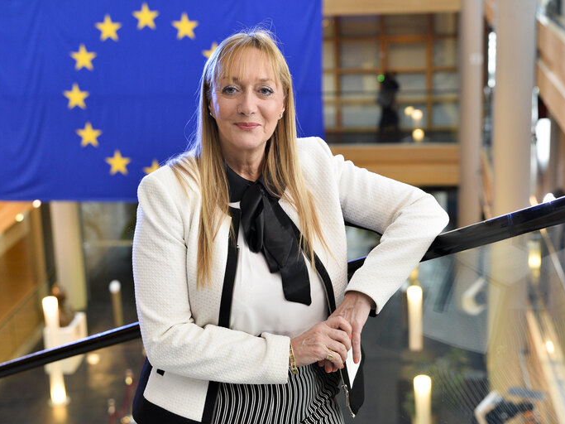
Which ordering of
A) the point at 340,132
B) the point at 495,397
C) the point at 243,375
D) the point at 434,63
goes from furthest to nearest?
1. the point at 434,63
2. the point at 340,132
3. the point at 495,397
4. the point at 243,375

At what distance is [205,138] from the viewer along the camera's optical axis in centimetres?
175

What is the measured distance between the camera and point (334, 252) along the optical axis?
1814 millimetres

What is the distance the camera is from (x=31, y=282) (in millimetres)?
13203

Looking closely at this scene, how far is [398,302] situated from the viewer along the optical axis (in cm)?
221

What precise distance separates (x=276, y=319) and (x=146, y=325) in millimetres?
287

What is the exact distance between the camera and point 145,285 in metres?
1.65

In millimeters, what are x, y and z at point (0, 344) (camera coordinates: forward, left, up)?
(10060, 3633, -1699)

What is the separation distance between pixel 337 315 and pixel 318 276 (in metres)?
0.12

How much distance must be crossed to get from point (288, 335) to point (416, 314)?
60cm

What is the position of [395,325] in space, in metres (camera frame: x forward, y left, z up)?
(2.22, -0.32, -0.32)

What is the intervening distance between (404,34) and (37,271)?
863cm

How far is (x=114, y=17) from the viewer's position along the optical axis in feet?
21.6

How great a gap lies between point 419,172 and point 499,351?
11.0m

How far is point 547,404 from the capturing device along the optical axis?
2.02m

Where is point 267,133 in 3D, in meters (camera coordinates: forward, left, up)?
(1.73, 0.03, 0.17)

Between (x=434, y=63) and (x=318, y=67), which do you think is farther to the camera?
(x=434, y=63)

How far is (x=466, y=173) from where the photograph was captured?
39.8 ft

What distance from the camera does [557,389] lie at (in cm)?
204

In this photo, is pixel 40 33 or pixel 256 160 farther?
pixel 40 33

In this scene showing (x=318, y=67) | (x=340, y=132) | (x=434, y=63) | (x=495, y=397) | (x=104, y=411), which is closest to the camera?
(x=495, y=397)

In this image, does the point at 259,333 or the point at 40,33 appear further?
the point at 40,33

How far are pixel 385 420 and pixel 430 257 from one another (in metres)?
0.59
